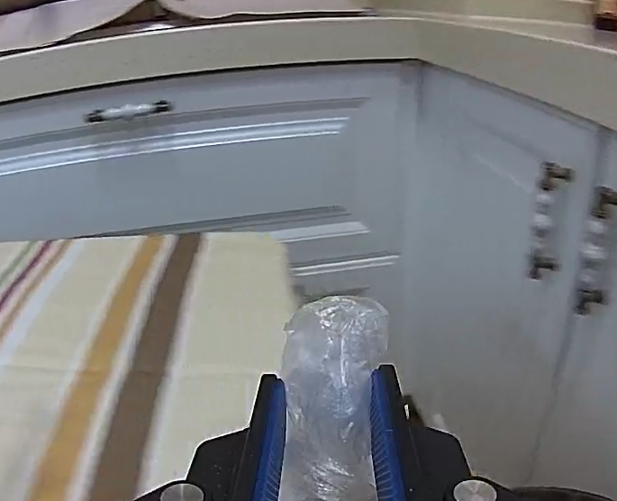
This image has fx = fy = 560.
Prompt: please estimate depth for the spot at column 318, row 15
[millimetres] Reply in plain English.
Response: The camera sees the spot at column 318, row 15 at a depth of 713 mm.

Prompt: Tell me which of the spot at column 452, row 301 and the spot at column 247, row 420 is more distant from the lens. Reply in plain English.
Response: Of the spot at column 452, row 301 and the spot at column 247, row 420, the one with the larger depth is the spot at column 452, row 301.

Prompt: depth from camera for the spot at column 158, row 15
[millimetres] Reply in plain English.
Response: From the viewpoint of this photo, the spot at column 158, row 15 is 735 mm away.

